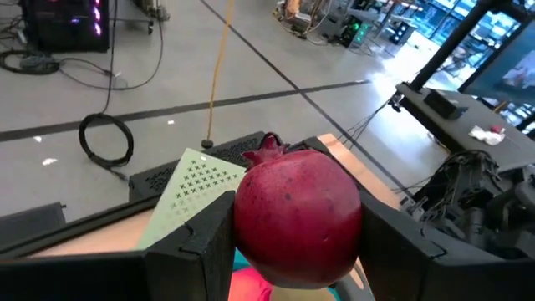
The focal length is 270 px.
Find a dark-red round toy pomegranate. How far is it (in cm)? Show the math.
Pixel: (298, 209)
Opposite edges: (234, 204), (360, 223)
Apparent size = √((360 - 234)² + (223 - 204)²) = 127 px
True size ≈ 4.3 cm
Depth = focal length · true size / apparent size = 270 · 4.3 / 127 = 9.1 cm
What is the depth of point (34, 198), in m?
1.35
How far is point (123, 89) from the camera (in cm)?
211.7
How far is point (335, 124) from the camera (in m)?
2.80
